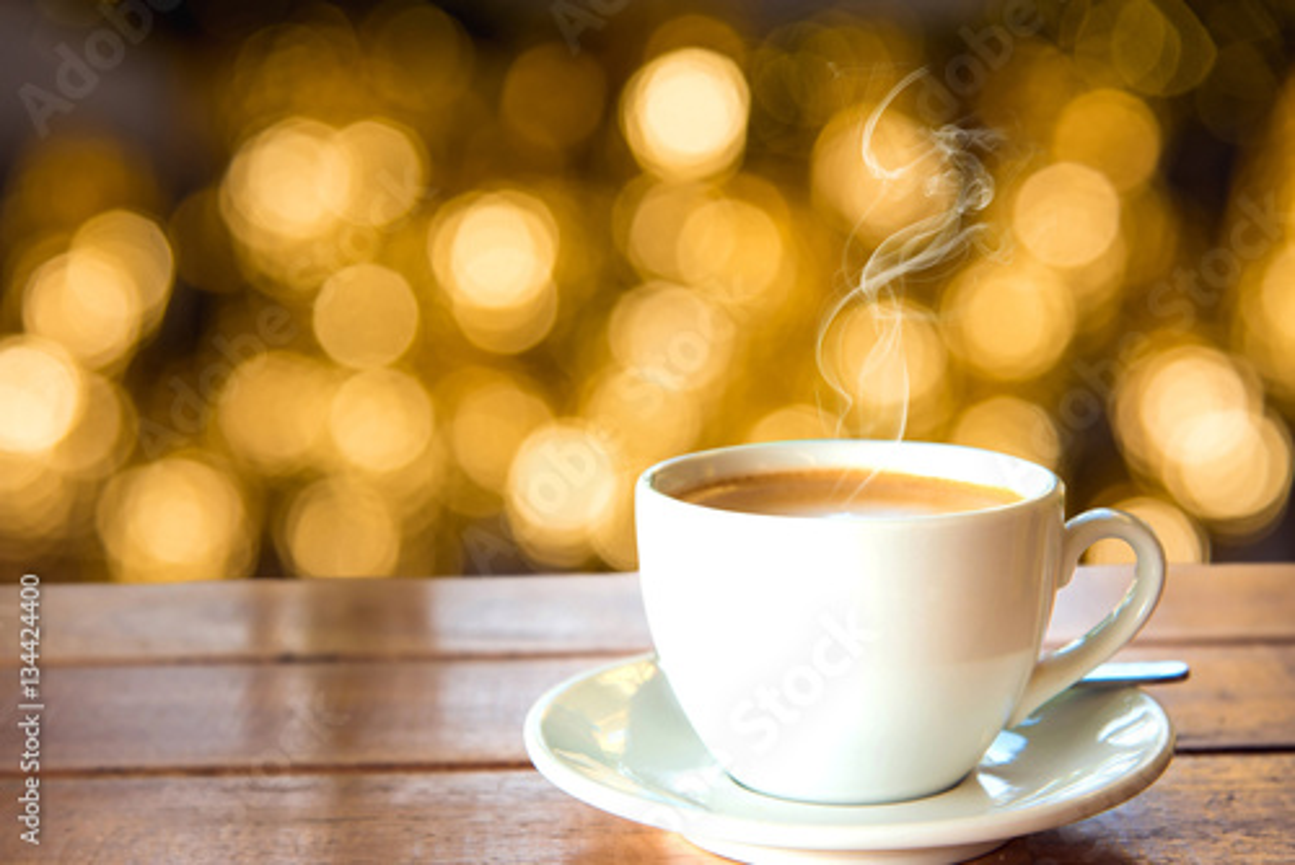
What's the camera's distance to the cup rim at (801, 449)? 501 millimetres.
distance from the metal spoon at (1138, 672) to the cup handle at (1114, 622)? 30 millimetres.
